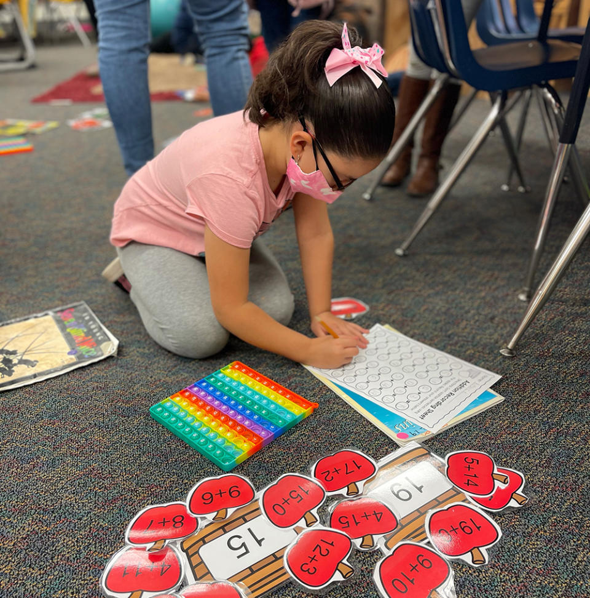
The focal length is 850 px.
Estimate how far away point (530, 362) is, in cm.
142.2
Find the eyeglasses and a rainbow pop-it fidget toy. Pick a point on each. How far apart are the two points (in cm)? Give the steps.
Eyeglasses: pixel (325, 158), depth ~ 124.7 cm
Rainbow pop-it fidget toy: pixel (232, 414), depth ~ 131.1 cm
Gap across the image ~ 40.9 cm
Depth gap = 131.1 - 124.7 = 6.4 cm
Straight-line distance = sqrt(gap across the image**2 + depth gap**2) = sqrt(40.9**2 + 6.4**2) = 41.4 cm
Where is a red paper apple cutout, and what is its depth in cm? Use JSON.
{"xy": [462, 533], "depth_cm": 111.9}
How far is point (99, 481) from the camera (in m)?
1.21
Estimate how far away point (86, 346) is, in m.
1.50
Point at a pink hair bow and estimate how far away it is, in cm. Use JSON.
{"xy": [354, 60], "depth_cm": 119.7}
